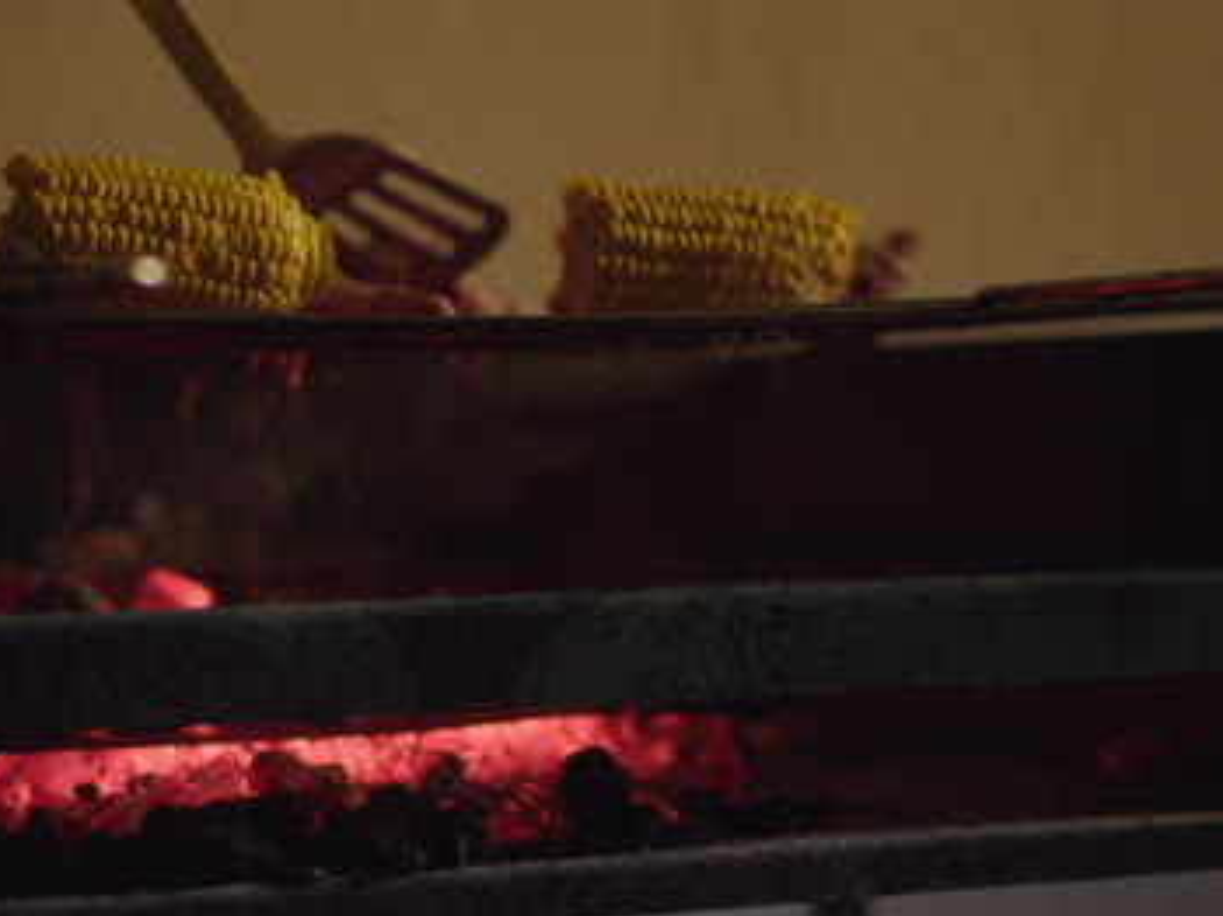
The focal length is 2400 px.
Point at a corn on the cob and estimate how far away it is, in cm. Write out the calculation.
Location: (169, 229)
Opposite edges: (12, 204), (333, 260)
Span in pixels = sqrt((333 - 12)^2 + (260 - 204)^2) = 326 px
Actual span ≈ 9.5 cm
Distance from the camera = focal length * actual span / span in pixels = 2400 * 9.5 / 326 = 69.9 cm
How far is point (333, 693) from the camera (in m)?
0.651
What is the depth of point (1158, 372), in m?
0.810
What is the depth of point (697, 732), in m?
0.868
